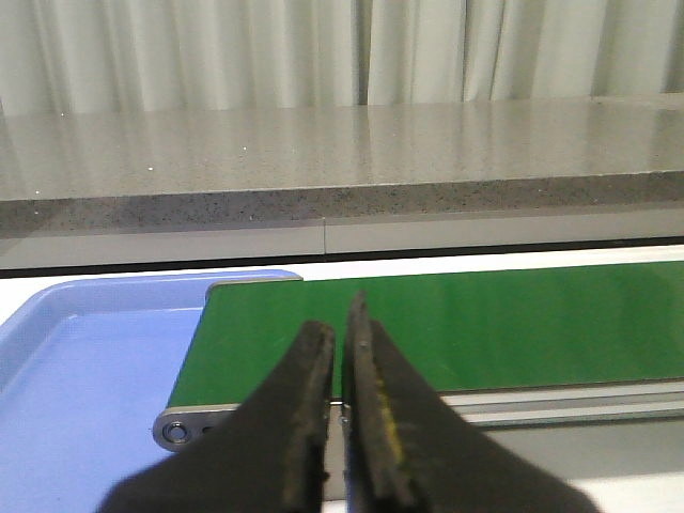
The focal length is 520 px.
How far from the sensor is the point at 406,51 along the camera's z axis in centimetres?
114.3

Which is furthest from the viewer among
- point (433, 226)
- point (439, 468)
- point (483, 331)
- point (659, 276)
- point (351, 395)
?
point (433, 226)

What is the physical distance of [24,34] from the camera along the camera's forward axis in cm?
107.5

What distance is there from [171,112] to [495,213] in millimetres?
781

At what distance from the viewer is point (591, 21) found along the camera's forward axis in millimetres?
1107

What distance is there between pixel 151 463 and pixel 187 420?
3.26 inches

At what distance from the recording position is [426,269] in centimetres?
60.6

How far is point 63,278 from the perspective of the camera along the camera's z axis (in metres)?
0.614

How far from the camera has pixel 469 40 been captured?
3.701 ft

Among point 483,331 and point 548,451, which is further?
point 483,331

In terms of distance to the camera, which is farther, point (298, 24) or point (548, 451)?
point (298, 24)

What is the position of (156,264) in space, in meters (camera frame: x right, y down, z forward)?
(-0.223, 0.038, 0.631)

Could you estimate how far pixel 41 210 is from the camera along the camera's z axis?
0.592m

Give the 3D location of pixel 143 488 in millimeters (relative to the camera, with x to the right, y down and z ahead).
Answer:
(-22, 28, 59)

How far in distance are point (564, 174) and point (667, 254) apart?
15.1cm

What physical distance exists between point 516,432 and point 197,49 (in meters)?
1.029

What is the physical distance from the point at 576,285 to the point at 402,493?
0.402 meters

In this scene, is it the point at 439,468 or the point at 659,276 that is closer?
the point at 439,468

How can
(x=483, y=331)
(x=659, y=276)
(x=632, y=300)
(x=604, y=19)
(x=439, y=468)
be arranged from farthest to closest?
(x=604, y=19) > (x=659, y=276) > (x=632, y=300) > (x=483, y=331) > (x=439, y=468)

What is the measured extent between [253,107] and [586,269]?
89.5 cm

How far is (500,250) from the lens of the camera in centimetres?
63.9

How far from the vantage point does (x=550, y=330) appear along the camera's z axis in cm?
36.5

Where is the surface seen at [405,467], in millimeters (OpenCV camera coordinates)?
(8, 29, 64)
